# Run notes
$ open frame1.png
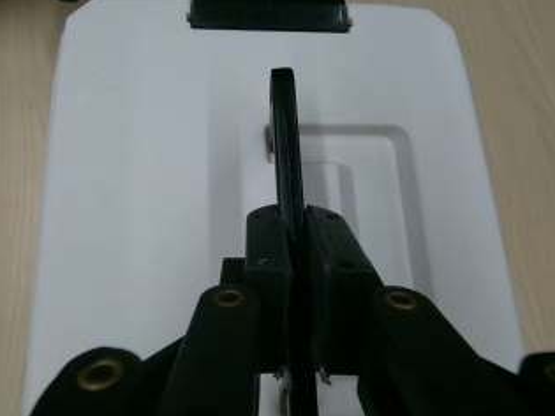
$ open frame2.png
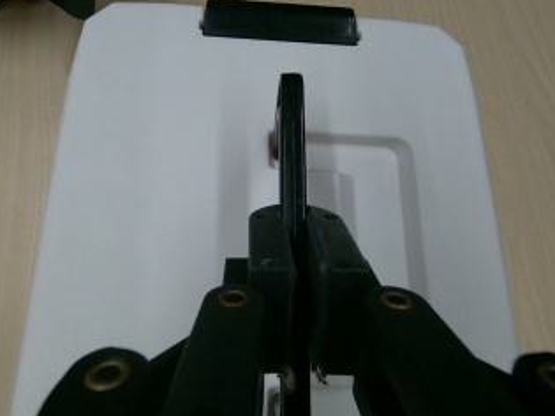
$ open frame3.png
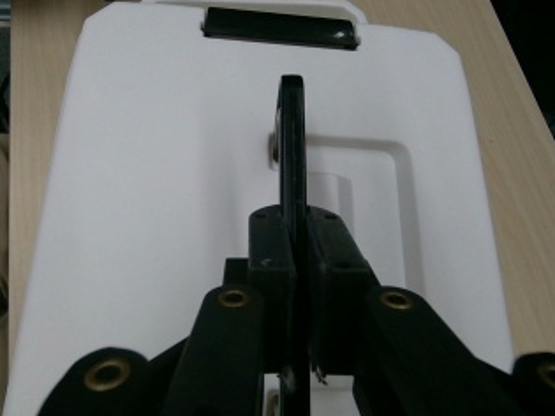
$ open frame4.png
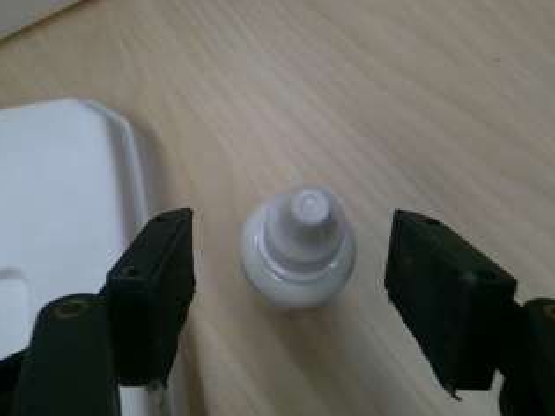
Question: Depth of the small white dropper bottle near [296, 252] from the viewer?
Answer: 7.5 cm.

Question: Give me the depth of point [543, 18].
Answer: 18.5 cm.

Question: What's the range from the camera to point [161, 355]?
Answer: 7.1 cm.

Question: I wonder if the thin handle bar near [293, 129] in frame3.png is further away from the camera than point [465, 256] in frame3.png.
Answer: No.

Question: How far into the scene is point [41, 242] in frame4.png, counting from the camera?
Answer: 12.1 cm.

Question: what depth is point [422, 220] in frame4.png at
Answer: 9.4 cm.

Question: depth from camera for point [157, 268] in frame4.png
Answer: 7.1 cm.

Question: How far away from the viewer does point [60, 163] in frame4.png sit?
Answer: 12.9 cm.

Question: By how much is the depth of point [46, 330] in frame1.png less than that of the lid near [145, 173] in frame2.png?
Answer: 3.2 cm.

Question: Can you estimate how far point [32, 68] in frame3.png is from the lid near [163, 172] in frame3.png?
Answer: 34.6 cm.

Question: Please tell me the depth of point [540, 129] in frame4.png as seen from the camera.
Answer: 16.8 cm.

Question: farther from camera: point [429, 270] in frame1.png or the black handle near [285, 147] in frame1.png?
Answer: Point [429, 270] in frame1.png.

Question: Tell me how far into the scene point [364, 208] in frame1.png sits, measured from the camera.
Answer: 14.4 cm.

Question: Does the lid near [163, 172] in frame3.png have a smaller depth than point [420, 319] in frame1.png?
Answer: No.

